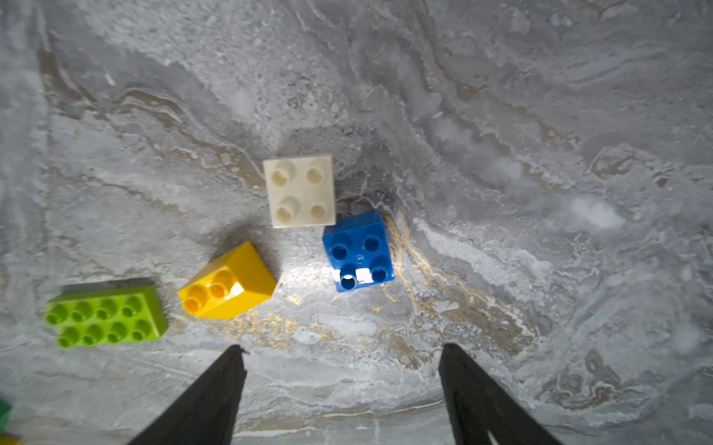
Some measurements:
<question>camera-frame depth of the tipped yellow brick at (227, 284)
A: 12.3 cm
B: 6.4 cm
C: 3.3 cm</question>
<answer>A</answer>
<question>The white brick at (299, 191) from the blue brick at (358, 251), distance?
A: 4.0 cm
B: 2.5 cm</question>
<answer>A</answer>
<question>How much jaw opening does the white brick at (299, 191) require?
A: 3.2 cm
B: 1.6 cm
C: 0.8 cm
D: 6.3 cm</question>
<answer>A</answer>
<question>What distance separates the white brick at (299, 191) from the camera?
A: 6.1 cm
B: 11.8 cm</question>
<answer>B</answer>
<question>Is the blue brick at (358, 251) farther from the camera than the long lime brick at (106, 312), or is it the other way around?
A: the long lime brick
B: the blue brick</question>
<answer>A</answer>
